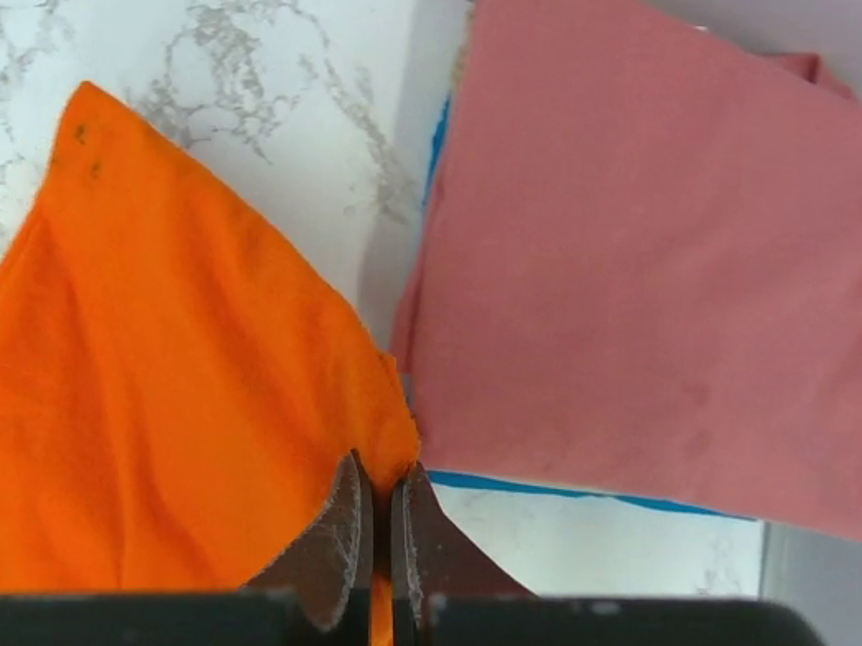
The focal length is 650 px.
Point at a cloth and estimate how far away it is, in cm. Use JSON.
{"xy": [651, 301], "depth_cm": 27.8}
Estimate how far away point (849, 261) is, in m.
0.316
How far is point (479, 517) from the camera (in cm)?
33.2
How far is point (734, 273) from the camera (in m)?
0.292
